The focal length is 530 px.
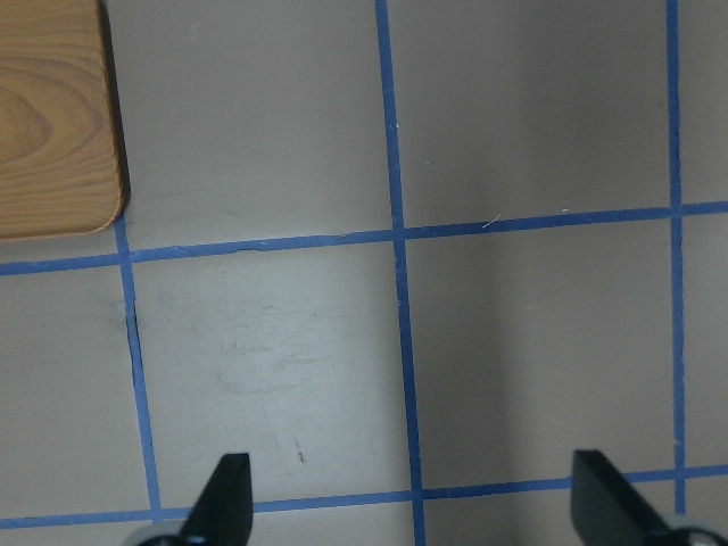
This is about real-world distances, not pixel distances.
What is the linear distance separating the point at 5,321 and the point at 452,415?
0.407 meters

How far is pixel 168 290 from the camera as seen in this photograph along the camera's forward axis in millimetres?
463

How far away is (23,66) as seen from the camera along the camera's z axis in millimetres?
441

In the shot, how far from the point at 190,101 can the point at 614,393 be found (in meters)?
0.450

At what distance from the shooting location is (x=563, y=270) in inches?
18.08

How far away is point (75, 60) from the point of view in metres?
0.440

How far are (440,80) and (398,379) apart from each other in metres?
0.261

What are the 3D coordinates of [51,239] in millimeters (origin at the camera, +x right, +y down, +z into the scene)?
(-277, -28, 458)

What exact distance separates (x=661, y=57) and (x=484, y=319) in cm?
26.6

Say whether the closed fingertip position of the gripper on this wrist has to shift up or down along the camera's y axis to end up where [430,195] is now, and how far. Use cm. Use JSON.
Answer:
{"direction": "up", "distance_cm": 12.5}

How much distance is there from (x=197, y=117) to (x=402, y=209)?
0.191m

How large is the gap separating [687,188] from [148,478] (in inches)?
21.39

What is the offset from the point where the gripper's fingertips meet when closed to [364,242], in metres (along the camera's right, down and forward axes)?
(-0.016, -0.084, 0.297)

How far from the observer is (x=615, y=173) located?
17.74 inches

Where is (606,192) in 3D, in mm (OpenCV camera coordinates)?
(204, -68, 452)

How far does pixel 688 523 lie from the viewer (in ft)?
1.564

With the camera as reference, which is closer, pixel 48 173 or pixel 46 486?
pixel 48 173

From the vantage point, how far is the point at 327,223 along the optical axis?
45.6 centimetres

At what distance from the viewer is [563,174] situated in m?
0.451

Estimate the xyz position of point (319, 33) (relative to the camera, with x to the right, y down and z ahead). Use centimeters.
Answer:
(-4.2, -20.0, 44.0)

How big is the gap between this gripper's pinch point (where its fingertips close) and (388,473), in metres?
0.342

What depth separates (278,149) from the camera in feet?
1.476

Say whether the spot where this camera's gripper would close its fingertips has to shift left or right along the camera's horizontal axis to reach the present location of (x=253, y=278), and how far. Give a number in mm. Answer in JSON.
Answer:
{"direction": "left", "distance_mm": 114}

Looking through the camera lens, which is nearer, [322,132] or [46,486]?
[322,132]
